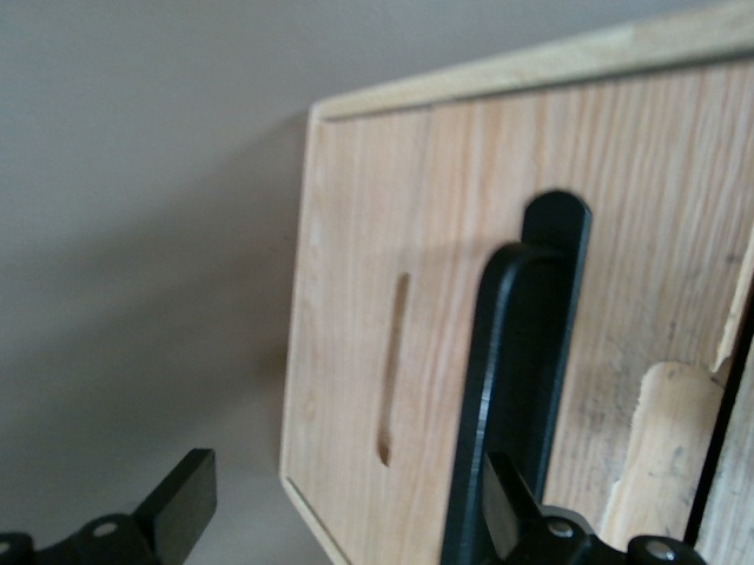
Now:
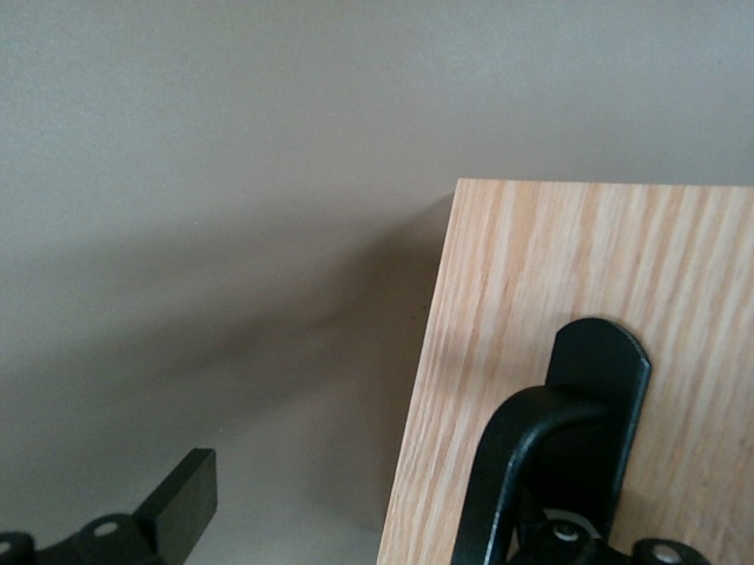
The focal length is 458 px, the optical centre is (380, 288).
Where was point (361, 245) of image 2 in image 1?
[200, 175]
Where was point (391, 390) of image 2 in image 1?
[266, 330]
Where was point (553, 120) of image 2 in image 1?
[409, 32]
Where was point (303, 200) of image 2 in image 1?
[118, 127]
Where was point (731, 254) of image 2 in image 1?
moved
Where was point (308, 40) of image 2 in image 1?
out of view
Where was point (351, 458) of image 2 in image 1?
[232, 405]
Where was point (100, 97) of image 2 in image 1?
out of view
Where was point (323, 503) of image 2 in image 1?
hidden
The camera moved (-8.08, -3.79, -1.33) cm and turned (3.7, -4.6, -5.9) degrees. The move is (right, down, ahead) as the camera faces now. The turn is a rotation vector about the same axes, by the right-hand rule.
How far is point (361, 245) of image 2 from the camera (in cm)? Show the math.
In image 1: (200, 175)
Lens distortion: small
With the camera's turn undone = (200, 175) rotated by (-3.7, 4.6, 5.9) degrees = (254, 193)
Shift in x = 254 - 361 = -107 px
Pixels from centre = 254 - 380 = -126 px
Depth = (focal length × move right - pixels from centre × move ahead) / shift = (458 × (-8.08) - (-126) × (-1.33)) / (-107) = (-3700.64 - 167.58) / (-107) = -3868.22 / (-107) = 36.2 cm
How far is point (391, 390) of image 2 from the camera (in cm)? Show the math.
In image 1: (266, 330)
Lens distortion: small
With the camera's turn undone = (266, 330) rotated by (-3.7, 4.6, 5.9) degrees = (298, 349)
Shift in x = 298 - 391 = -93 px
Pixels from centre = 298 - 380 = -82 px
Depth = (focal length × move right - pixels from centre × move ahead) / shift = (458 × (-8.08) - (-82) × (-1.33)) / (-93) = (-3700.64 - 109.06) / (-93) = -3809.7 / (-93) = 41.0 cm
